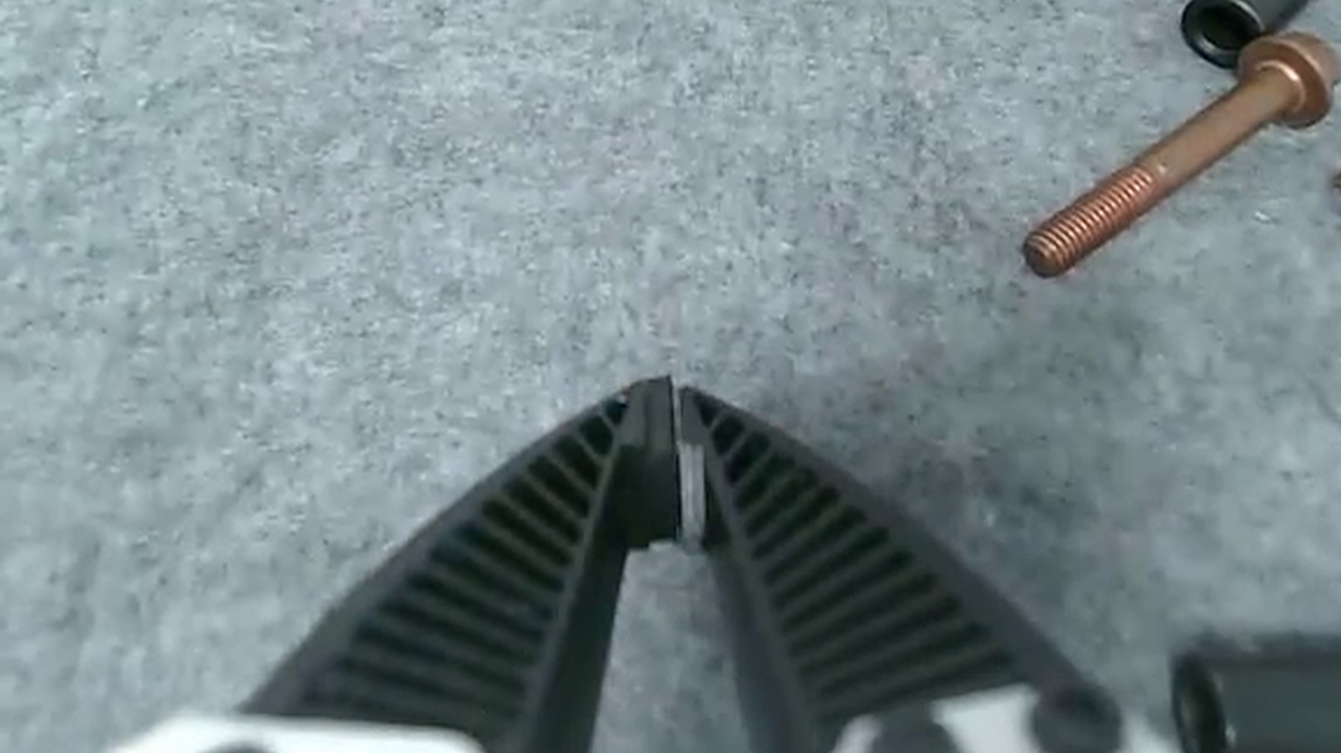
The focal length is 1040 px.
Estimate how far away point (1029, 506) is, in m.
0.177
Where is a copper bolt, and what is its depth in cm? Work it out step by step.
Position in the image: (1288, 70)
Endpoints: (1033, 232), (1334, 53)
Span in the image = √((1334 − 1033)² + (232 − 53)²) = 350 px
Real span ≈ 7.1 cm
Distance from the camera = focal length × real span ÷ span in the image = 1040 × 7.1 ÷ 350 = 21.1 cm
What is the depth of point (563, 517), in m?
0.106
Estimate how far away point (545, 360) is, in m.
0.190
